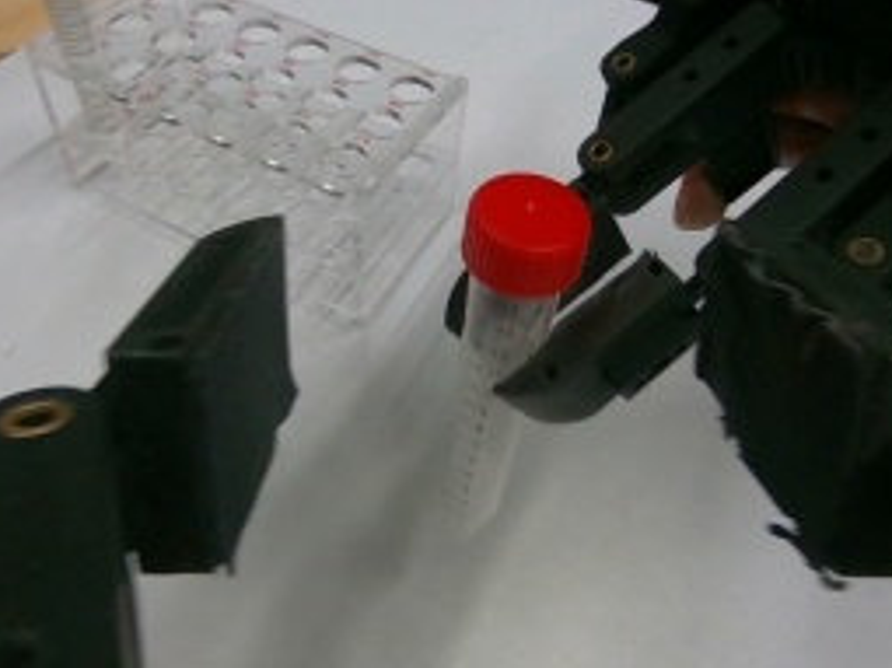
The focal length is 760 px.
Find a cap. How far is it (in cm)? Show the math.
Position in the image: (526, 236)
Edges: (465, 223), (586, 247)
Apparent size = sqrt((586 - 465)^2 + (247 - 223)^2) = 123 px
Real size ≈ 2.0 cm
Depth = focal length * real size / apparent size = 760 * 2.0 / 123 = 12.4 cm
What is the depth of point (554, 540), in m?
0.251
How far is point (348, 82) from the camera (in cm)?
29.5
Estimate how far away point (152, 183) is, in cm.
33.9
